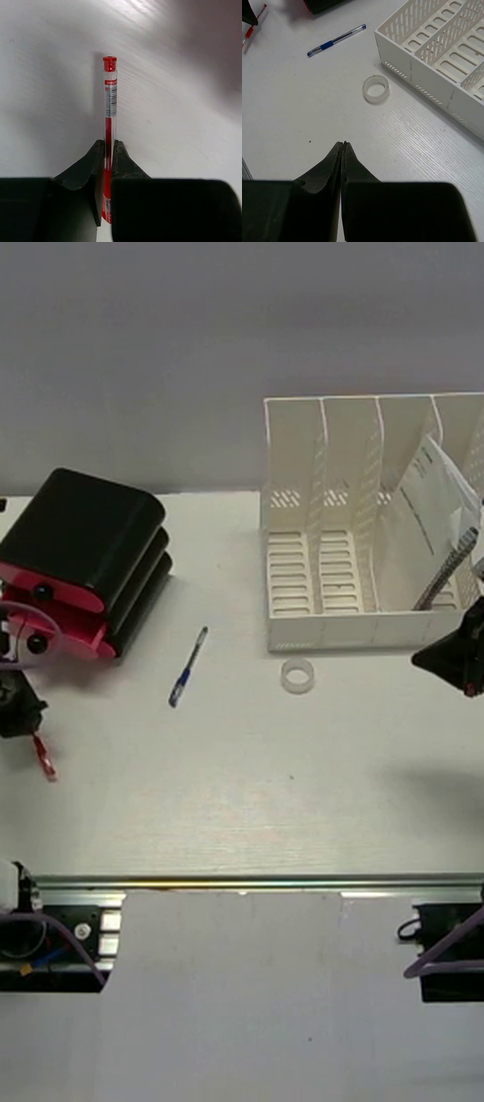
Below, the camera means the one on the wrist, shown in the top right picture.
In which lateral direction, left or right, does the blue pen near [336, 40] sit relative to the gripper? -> left
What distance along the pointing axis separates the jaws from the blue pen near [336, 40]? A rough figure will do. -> 14 inches
